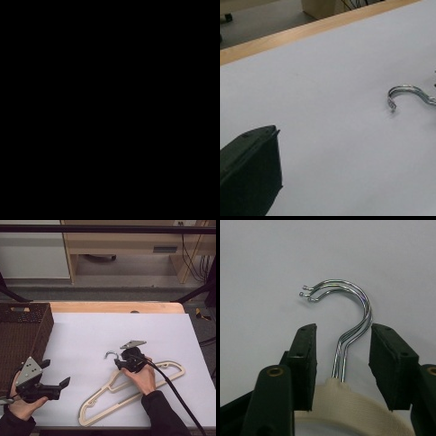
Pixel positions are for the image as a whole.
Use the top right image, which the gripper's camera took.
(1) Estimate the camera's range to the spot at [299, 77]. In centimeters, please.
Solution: 40.0 centimeters
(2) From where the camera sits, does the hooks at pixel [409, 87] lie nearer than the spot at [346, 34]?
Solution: yes
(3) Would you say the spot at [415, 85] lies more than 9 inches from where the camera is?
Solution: yes
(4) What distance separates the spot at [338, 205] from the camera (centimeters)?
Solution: 23.5 centimeters
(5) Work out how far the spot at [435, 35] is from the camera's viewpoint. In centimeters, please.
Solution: 46.4 centimeters
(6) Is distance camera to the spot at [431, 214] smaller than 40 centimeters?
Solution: yes
